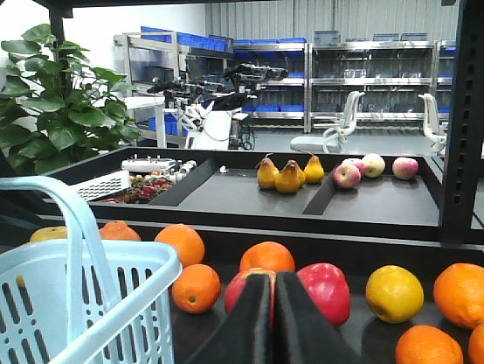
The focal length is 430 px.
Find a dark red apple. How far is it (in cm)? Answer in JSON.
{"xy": [325, 282], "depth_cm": 59.6}
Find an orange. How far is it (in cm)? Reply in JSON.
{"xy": [468, 295], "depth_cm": 59.9}
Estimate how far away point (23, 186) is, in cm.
32.2
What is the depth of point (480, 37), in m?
0.682
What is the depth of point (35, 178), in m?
0.326
